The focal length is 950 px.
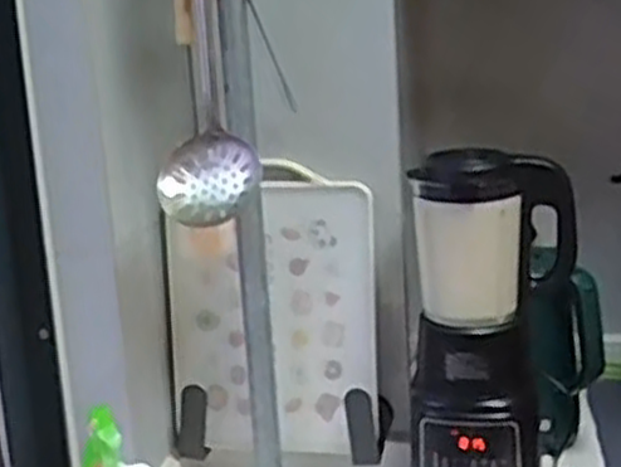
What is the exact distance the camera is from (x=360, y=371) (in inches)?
47.77

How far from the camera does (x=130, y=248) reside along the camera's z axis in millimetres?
1171

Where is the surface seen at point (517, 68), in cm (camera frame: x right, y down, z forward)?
(34.5, -27.5, 155.4)

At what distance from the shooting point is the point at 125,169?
113.4cm

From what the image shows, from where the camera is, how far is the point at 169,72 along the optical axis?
1.182 metres

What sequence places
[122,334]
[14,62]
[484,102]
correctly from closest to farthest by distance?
[14,62], [122,334], [484,102]

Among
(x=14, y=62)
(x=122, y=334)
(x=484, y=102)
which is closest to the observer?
(x=14, y=62)

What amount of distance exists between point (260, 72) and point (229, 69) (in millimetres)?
50

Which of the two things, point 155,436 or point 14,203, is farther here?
point 155,436

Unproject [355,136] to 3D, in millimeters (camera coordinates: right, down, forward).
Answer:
(68, -148, 1438)

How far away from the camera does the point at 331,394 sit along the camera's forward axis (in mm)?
1223

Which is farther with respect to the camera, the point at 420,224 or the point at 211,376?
the point at 211,376

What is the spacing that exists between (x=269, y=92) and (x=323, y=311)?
0.935 ft

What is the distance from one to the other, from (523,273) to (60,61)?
0.584m

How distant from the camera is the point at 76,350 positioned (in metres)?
1.156

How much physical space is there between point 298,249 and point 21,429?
38.8cm

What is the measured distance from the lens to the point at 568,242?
1.129 meters

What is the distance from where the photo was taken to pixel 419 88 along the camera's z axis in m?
1.692

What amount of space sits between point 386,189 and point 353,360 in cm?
34.5

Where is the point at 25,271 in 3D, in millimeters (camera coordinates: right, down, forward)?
(-331, 43, 1120)

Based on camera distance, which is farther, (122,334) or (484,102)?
(484,102)

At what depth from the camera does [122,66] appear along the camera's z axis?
111.1 centimetres

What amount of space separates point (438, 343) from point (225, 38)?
0.425 m
